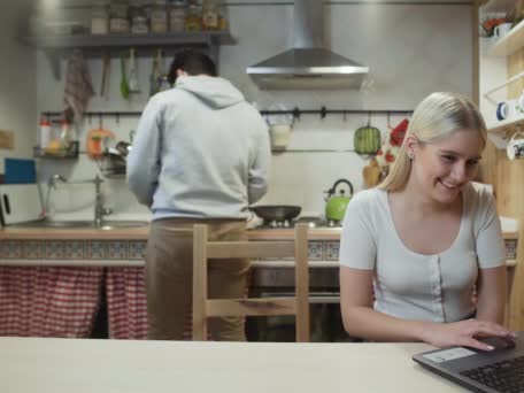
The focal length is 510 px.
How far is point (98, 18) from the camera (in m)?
2.70
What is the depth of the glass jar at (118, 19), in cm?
270.1
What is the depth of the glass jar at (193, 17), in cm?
264.1
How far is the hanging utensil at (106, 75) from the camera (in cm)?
279.7
